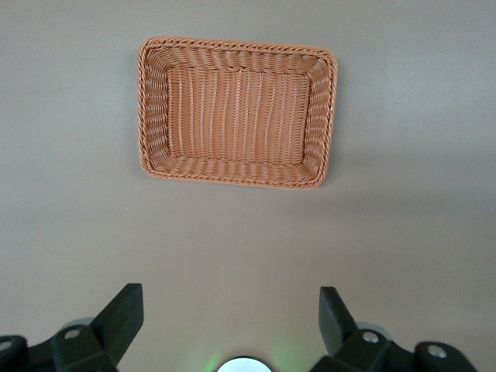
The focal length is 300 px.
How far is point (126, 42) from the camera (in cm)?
57.3
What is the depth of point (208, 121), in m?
0.59
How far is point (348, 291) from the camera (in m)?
0.67
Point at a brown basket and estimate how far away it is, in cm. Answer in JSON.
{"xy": [238, 112], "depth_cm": 58.9}
